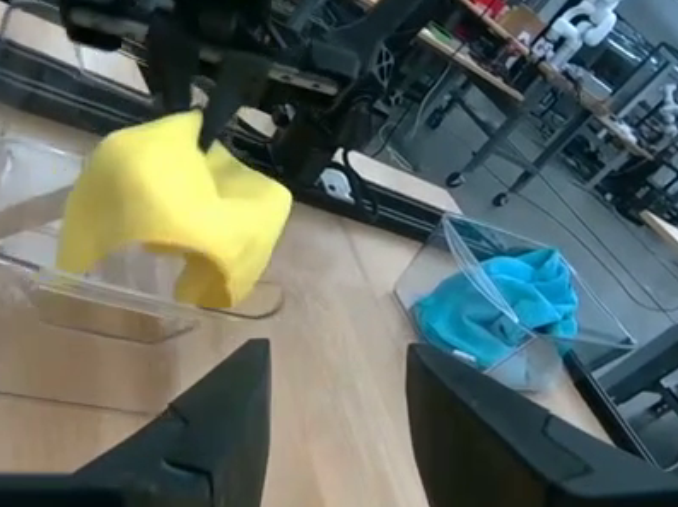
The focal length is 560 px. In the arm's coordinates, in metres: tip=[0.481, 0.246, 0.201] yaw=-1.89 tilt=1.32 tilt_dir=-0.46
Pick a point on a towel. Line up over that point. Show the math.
Towel: pixel (173, 209)
Where the gripper would land: below the image
Gap right in the image ≈ -0.032 m
Gap up in the image ≈ 0.133 m
Image right, in the arm's axes = (cos(yaw), sin(yaw)) = (cos(-1.89), sin(-1.89)) = (-0.314, -0.949)
Image up, in the arm's axes = (-sin(yaw), cos(yaw)) = (0.949, -0.314)
Move = gap right × image right + gap up × image up = -0.032 × (-0.314, -0.949) + 0.133 × (0.949, -0.314) = (0.136, -0.011) m
Target = tip + move = (0.481, 0.246) + (0.136, -0.011) = (0.617, 0.235) m
Length of the move = √(0.136² + (-0.011)²) = 0.136 m
Lined up already (within 0.02 m)? 0.136 ≥ 0.02, so no
